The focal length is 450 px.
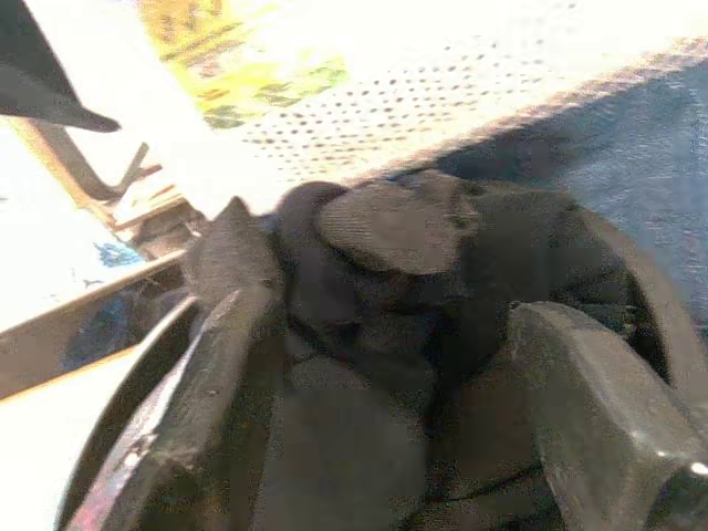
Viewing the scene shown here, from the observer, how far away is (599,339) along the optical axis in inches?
2.91

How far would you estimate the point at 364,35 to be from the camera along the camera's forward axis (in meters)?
0.204

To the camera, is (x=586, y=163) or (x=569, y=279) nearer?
(x=569, y=279)

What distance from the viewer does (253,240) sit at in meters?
0.132

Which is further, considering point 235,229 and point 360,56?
point 360,56

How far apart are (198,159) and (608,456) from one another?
0.793 feet

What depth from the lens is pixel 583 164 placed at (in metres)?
0.288

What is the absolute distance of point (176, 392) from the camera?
0.209ft

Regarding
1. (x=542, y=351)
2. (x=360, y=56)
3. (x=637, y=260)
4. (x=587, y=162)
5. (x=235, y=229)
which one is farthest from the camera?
(x=587, y=162)

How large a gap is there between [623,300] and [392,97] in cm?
14.1

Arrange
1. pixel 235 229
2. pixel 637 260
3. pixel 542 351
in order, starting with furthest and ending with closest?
pixel 637 260 > pixel 235 229 > pixel 542 351

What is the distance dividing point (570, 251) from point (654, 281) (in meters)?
0.031

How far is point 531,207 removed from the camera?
17.9cm

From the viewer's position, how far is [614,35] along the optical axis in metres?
0.212

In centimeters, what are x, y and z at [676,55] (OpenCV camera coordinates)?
(16.1, -10.5, 22.6)

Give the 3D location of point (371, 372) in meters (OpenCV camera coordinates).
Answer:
(0.005, 0.036, 0.153)

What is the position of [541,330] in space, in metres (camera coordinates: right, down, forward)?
(0.035, 0.012, 0.085)

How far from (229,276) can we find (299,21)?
0.426 feet

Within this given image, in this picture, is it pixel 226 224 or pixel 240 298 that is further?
pixel 226 224

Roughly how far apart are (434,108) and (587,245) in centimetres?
10.7

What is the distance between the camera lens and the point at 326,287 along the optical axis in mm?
134

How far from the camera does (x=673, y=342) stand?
15.2 cm

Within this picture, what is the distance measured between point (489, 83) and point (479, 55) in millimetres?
17
